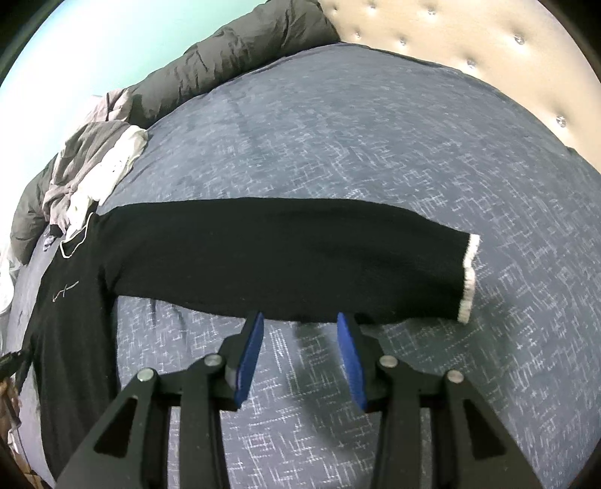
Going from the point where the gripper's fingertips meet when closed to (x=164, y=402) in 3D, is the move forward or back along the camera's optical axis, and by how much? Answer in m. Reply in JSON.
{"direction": "back", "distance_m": 0.067}

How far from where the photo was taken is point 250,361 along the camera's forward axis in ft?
0.287

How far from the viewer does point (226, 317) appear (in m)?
0.182

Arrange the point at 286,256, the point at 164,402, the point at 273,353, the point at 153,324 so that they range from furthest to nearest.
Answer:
the point at 153,324, the point at 286,256, the point at 273,353, the point at 164,402

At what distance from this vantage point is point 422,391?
0.206ft

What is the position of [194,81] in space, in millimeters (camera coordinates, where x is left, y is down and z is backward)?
(327, -560, -509)

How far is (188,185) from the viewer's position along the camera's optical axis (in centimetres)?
29.9

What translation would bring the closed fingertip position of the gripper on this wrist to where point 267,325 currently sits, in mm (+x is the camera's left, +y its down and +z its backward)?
(24, 12, -37)

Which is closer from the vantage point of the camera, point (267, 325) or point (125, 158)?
point (267, 325)

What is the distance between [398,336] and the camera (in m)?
0.130

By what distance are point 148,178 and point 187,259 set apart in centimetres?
28.6

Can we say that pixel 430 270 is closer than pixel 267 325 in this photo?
Yes

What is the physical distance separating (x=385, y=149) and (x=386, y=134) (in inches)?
1.25

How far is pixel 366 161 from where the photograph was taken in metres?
0.213

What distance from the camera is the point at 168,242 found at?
8.87 inches

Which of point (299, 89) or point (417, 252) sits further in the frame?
point (299, 89)

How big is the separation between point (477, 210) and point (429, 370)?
0.437 feet

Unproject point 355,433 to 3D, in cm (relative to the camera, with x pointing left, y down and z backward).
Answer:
(-3.5, 10.6, -11.0)

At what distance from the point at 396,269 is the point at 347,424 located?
0.103 meters

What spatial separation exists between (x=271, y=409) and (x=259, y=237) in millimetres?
137

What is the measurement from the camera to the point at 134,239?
9.65 inches

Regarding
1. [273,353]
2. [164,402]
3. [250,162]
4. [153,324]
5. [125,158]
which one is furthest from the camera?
[125,158]

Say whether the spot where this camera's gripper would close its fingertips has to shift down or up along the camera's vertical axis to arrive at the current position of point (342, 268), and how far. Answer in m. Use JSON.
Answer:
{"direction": "up", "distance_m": 0.030}

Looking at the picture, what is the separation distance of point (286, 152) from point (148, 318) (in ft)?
0.827

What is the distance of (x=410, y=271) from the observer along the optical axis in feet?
0.438

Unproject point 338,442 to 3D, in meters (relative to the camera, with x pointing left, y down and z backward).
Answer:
(-0.025, 0.114, -0.110)

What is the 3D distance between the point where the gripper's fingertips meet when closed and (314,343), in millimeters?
29
